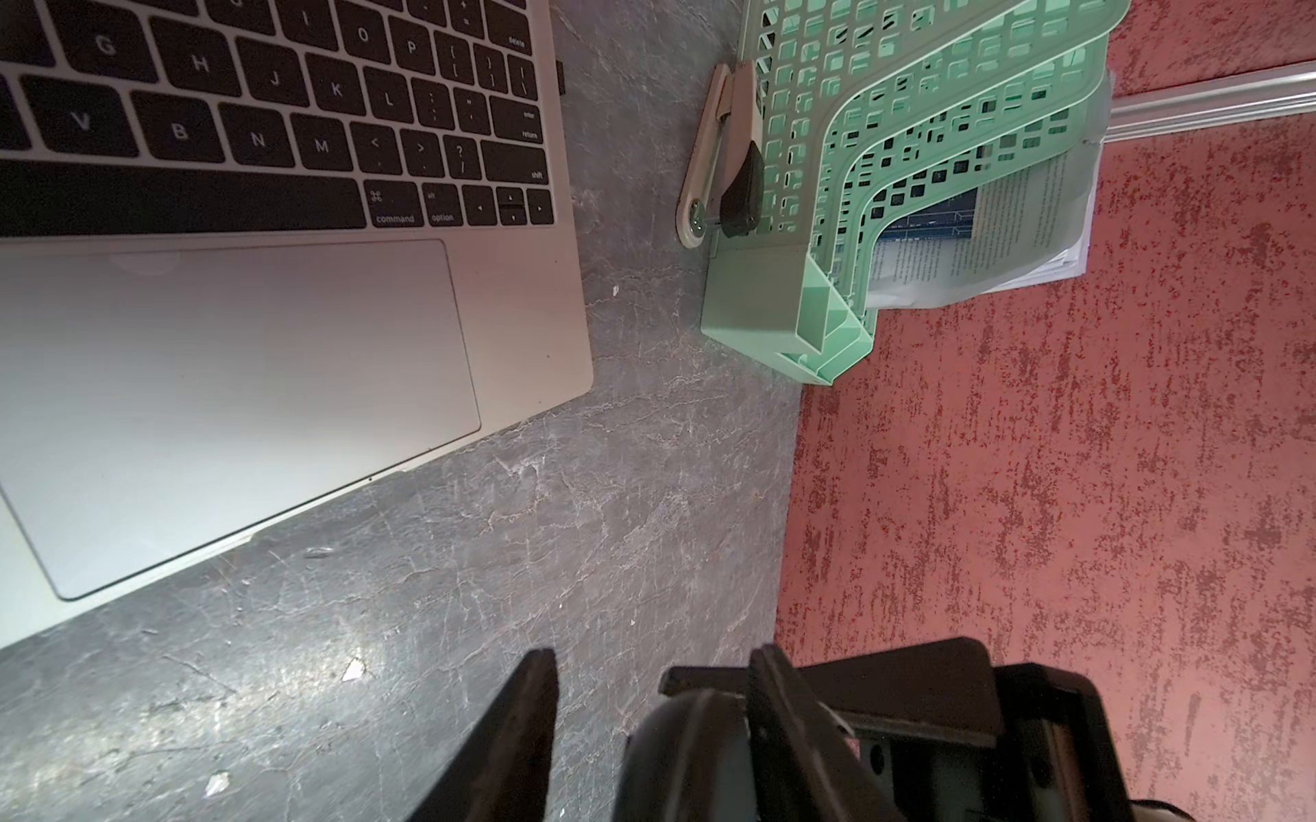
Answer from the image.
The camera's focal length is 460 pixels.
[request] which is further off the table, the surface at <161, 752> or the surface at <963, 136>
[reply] surface at <963, 136>
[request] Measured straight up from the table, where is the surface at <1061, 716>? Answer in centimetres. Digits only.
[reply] 23.6
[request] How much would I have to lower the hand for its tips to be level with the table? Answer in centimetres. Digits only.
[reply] 16.1
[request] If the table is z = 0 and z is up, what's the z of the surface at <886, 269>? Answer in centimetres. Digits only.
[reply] 10.4
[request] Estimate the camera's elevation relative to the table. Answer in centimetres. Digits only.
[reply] 20.9
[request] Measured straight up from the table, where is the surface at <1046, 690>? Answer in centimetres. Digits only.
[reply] 23.2
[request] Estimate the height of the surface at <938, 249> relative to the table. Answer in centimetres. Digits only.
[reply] 15.9
